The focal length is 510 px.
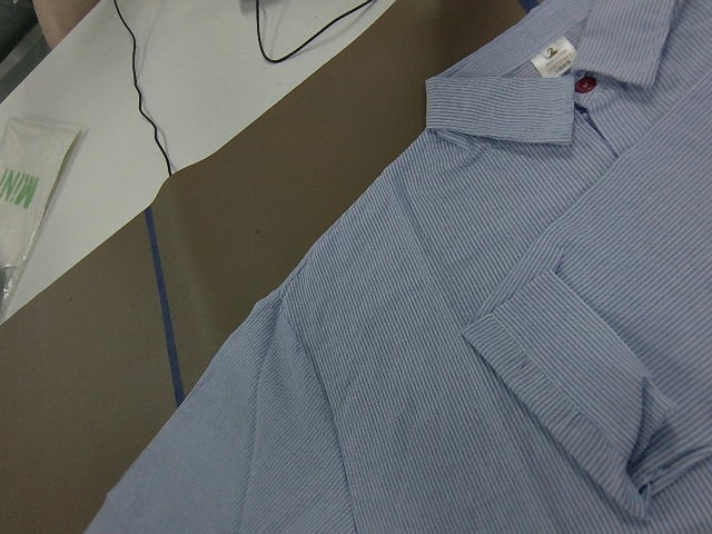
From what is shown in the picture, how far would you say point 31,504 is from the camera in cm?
49.7

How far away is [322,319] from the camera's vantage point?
1.277ft

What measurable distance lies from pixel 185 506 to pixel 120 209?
50.2cm

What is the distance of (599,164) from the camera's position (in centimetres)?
31.6

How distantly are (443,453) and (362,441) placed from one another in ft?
0.190

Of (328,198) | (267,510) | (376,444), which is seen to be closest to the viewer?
(376,444)

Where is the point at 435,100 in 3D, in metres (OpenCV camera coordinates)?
(0.059, -0.125, 0.389)

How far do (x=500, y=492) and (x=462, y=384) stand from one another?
0.064m

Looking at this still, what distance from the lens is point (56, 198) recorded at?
0.865m

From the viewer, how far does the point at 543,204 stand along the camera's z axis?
0.328 m

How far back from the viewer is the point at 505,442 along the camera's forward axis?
29.5 cm

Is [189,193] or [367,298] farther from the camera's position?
[189,193]

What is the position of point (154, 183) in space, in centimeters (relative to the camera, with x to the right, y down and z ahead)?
(-29.3, -11.9, 74.1)

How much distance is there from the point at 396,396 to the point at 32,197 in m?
0.841

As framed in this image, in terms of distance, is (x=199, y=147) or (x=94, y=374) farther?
(x=199, y=147)

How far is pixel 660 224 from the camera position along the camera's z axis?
287 mm

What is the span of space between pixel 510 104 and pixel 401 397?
21.5 cm

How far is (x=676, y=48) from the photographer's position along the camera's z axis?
0.315 m

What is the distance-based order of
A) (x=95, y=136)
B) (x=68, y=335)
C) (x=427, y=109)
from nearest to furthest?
(x=427, y=109) < (x=68, y=335) < (x=95, y=136)

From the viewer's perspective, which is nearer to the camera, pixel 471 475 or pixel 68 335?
pixel 471 475

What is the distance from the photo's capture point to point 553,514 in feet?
0.878

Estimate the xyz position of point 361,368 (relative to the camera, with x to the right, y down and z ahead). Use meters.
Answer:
(0.002, 0.072, 0.360)

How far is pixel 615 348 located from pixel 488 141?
16.2cm
